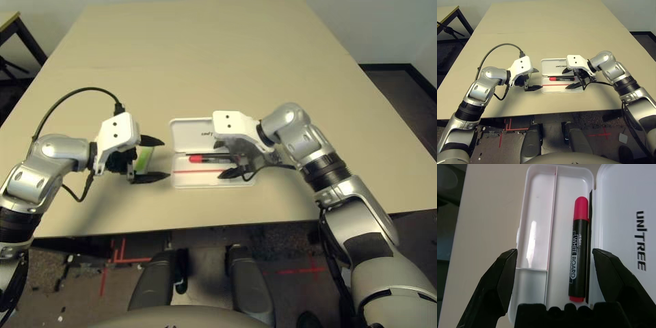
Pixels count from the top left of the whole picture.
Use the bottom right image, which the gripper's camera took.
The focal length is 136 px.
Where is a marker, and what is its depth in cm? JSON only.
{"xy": [578, 249], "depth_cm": 15.0}
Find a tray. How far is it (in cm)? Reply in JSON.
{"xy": [536, 232], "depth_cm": 16.4}
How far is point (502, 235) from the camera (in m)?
0.166
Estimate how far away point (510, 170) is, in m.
0.181
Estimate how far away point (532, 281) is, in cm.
15.4
